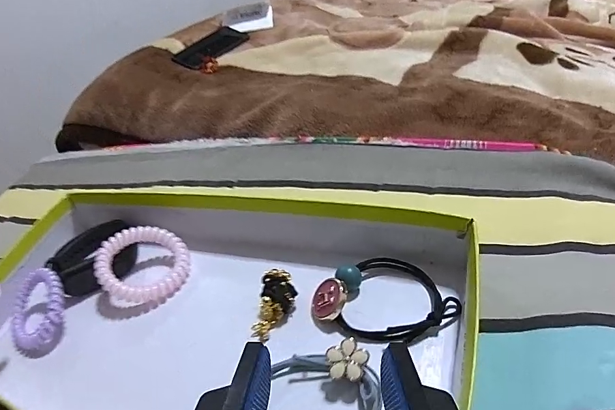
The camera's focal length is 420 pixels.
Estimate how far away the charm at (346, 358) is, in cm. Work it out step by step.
Real size ≈ 1.7 cm
Edges: (325, 355), (367, 362)
Size in the image = √((367 − 325)² + (362 − 355)²) = 43 px
Distance from the camera = focal length × real size ÷ size in the image = 420 × 1.7 ÷ 43 = 16.6 cm
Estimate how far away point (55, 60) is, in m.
1.141
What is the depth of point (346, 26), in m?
0.790
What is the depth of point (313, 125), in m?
0.468
